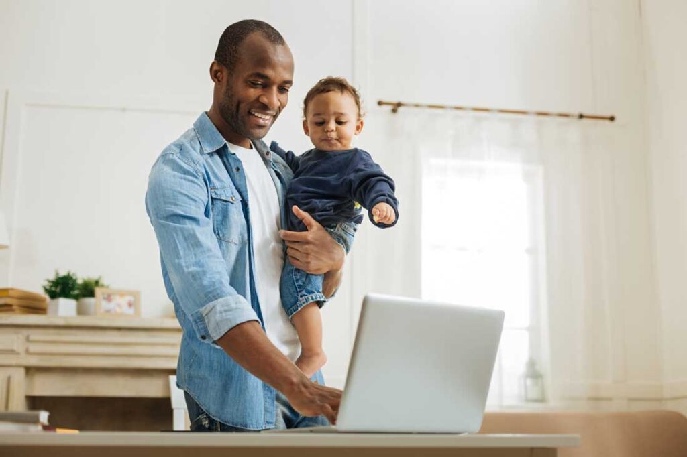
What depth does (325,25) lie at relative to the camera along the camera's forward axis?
15.7 feet

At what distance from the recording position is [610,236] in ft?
15.9

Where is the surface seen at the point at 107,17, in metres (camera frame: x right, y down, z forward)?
(-1.30, -1.16, 4.58)

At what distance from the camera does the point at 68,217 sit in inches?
169

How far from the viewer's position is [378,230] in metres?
4.52

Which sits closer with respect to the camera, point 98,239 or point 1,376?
point 1,376

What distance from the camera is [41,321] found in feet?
12.1

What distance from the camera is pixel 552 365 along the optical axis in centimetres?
456

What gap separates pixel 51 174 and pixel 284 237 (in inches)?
120

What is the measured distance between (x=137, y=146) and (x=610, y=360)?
287cm

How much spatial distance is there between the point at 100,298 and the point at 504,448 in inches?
125

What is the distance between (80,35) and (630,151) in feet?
10.7

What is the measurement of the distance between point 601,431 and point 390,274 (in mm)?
1335

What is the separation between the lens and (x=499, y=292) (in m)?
4.60

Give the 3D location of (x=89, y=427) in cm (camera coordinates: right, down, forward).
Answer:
(-124, 98, 407)

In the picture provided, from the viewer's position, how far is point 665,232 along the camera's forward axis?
15.8 ft

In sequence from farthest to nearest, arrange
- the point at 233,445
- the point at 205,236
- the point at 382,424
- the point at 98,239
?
the point at 98,239 → the point at 205,236 → the point at 382,424 → the point at 233,445

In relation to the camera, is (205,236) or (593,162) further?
(593,162)

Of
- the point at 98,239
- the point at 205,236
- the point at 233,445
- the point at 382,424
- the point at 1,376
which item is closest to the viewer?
the point at 233,445

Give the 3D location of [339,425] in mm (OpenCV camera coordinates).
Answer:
(-6, 249, 1053)

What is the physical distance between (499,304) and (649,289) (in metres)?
1.00

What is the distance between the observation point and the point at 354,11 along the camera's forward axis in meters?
4.84
